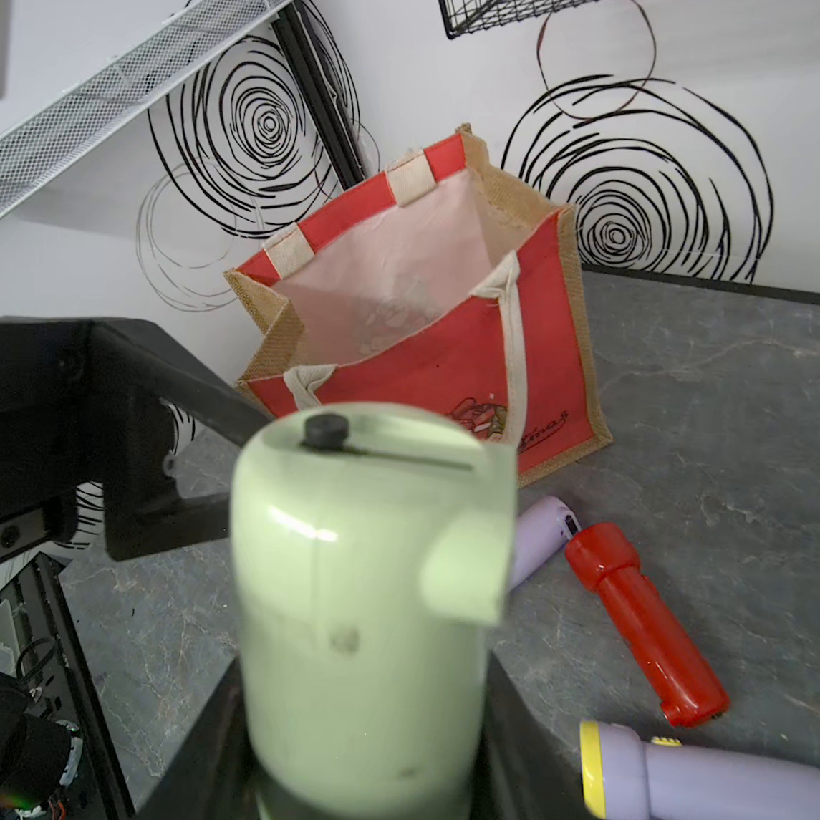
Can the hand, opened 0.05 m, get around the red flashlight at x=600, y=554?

yes

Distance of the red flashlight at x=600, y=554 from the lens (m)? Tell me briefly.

Roughly 0.348 m from the viewpoint.

